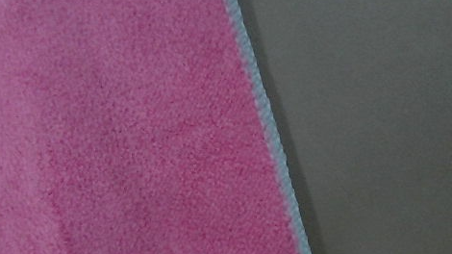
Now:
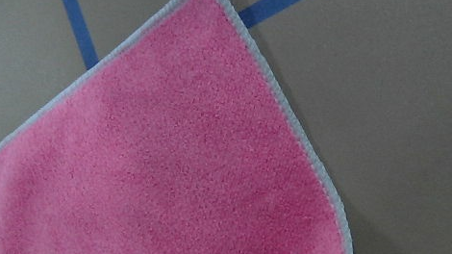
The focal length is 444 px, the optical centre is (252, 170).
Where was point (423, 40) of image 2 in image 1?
out of view
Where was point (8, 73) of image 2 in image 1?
out of view
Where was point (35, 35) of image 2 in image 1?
out of view
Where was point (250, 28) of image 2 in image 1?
out of view
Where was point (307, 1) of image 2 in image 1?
out of view
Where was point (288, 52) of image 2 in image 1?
out of view
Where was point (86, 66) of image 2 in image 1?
out of view
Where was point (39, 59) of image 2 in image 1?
out of view
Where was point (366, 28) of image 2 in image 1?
out of view
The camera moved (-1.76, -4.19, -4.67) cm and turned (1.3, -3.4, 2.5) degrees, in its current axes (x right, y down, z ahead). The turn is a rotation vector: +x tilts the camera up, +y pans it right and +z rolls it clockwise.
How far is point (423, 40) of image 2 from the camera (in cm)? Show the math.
In image 1: out of view, so can't triangulate
Estimated depth: about 19.5 cm
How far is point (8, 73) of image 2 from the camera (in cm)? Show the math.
In image 1: out of view, so can't triangulate
Estimated depth: about 28.8 cm
